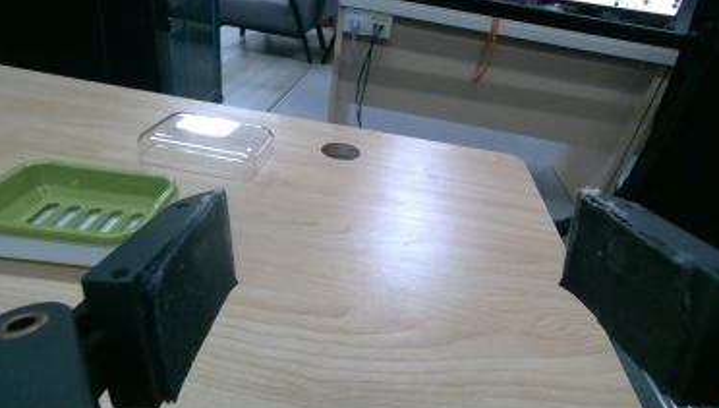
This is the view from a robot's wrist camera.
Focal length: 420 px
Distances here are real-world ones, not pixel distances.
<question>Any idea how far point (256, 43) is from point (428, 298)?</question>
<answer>390.3 centimeters</answer>
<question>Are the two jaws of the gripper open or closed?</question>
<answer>The gripper's jaws are open, with a wide gap between them.</answer>
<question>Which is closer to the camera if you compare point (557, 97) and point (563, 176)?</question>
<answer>point (557, 97)</answer>
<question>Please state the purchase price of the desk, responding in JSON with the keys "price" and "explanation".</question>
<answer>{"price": null, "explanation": "The purchase price of the desk cannot be determined from the photo."}</answer>
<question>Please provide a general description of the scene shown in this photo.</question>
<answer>The photo shows a light wood-grain tabletop viewed from between two dark gripper jaws. A green slotted dish and a transparent plastic cover rest towards the left of the table. In the background, there are part of a grey chair, another desk and some hanging cables.</answer>
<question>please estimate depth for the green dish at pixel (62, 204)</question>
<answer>35.6 centimeters</answer>
